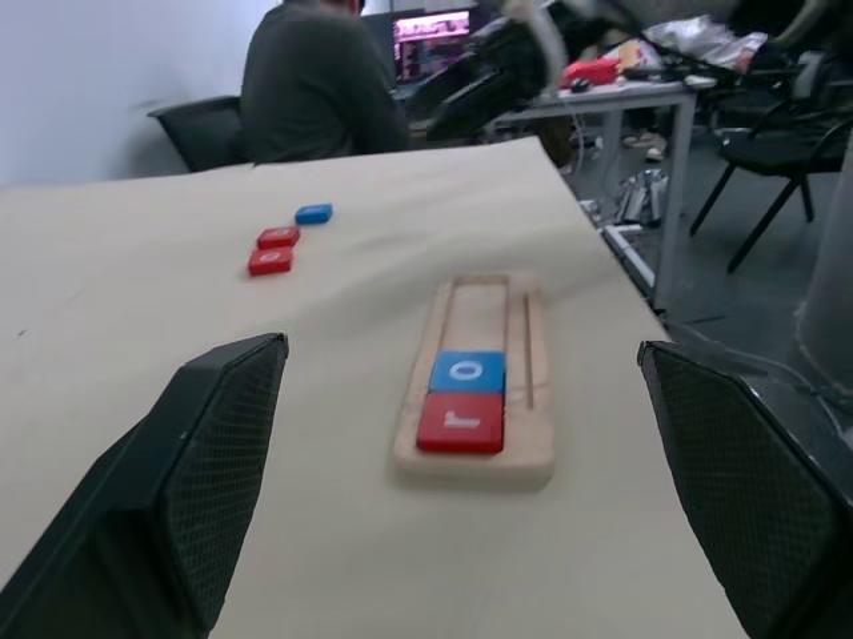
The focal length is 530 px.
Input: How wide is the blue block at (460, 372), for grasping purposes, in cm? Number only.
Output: 3.0
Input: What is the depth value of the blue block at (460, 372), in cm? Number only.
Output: 22.1
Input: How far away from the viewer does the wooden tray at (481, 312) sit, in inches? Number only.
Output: 10.9
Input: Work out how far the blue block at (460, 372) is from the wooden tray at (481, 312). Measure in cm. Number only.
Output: 6.2
